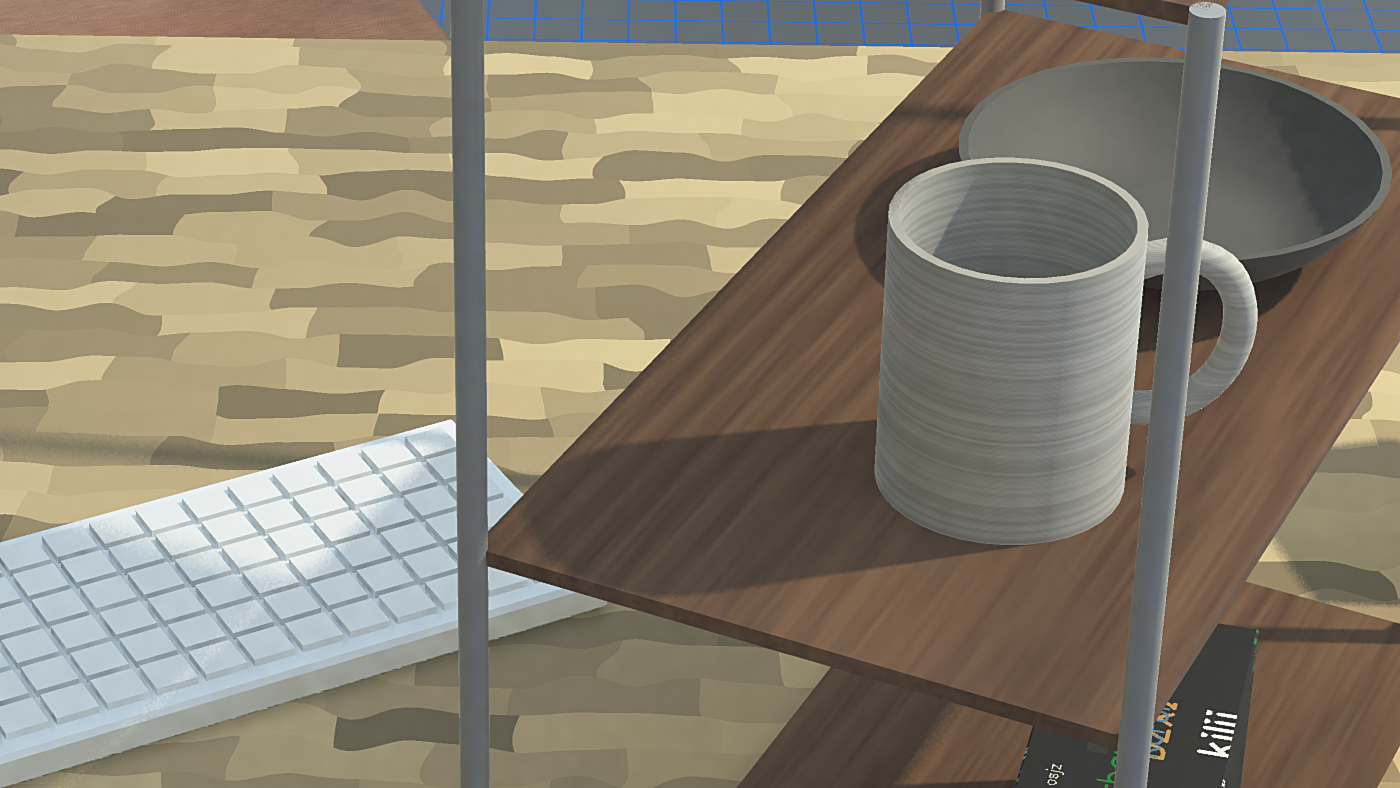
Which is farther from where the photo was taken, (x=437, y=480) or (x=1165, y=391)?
(x=437, y=480)

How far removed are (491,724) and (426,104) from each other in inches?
19.14

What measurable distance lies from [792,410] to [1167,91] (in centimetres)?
21.6

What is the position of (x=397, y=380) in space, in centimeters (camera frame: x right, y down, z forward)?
(-12.5, -0.6, 160.8)

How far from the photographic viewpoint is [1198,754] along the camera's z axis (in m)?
1.26

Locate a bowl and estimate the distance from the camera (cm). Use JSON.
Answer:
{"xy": [1262, 157], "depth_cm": 129.8}

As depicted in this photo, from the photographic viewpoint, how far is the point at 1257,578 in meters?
1.50

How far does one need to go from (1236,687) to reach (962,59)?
0.25m

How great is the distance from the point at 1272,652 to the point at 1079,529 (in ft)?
1.14

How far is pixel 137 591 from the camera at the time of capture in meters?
1.45

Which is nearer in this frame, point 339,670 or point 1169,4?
point 1169,4

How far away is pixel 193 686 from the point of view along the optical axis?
1.40 meters

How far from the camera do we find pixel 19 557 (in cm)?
146.2

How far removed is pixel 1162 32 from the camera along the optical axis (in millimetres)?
4025

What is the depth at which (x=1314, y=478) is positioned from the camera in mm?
1560

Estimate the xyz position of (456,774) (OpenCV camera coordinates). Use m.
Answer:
(-0.086, 0.135, 1.382)

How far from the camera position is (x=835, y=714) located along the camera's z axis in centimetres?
140.9

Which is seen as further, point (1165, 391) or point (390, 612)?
point (390, 612)
